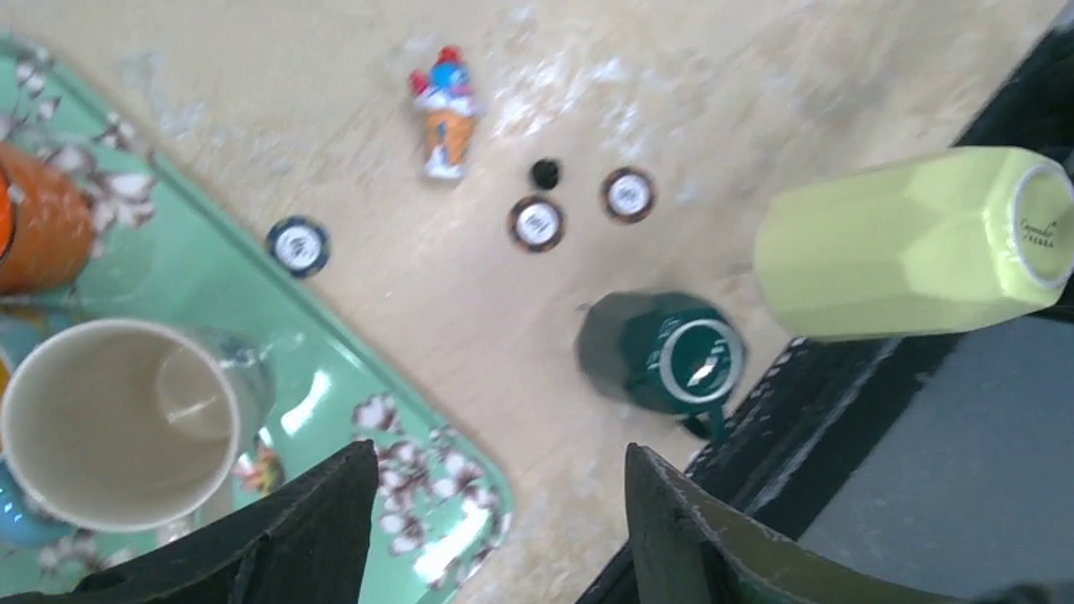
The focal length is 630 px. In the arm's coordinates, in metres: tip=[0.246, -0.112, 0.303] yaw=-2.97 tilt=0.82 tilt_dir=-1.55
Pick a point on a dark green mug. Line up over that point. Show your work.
Dark green mug: pixel (658, 345)
Spot straight below the gripper: (448, 373)
Offset right in the image ~ 0.110 m
Offset up in the image ~ 0.022 m
Image right, in the arm's axes = (cos(yaw), sin(yaw)) = (cos(-2.97), sin(-2.97)) = (-0.985, -0.171)
Image up, in the arm's axes = (-sin(yaw), cos(yaw)) = (0.171, -0.985)
Move = offset right * image right + offset up * image up = 0.110 * (-0.985, -0.171) + 0.022 * (0.171, -0.985) = (-0.105, -0.040) m
New position = tip + move = (0.246, -0.112) + (-0.105, -0.040) = (0.141, -0.152) m
Distance to move = sqrt((-0.105)**2 + (-0.040)**2) = 0.112 m
Lined up to begin with (within 0.02 m)? 0.112 >= 0.02, so no
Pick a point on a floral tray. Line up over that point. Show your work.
Floral tray: pixel (178, 269)
Spot straight below the gripper: (448, 373)
Offset right in the image ~ -0.170 m
Offset up in the image ~ 0.066 m
Image right, in the arm's axes = (cos(yaw), sin(yaw)) = (cos(-2.97), sin(-2.97)) = (-0.985, -0.171)
Image up, in the arm's axes = (-sin(yaw), cos(yaw)) = (0.171, -0.985)
Move = offset right * image right + offset up * image up = -0.170 * (-0.985, -0.171) + 0.066 * (0.171, -0.985) = (0.179, -0.036) m
New position = tip + move = (0.246, -0.112) + (0.179, -0.036) = (0.425, -0.148) m
Distance to move = sqrt(0.179**2 + (-0.036)**2) = 0.183 m
Lined up to begin with (within 0.02 m)? 0.183 >= 0.02, so no
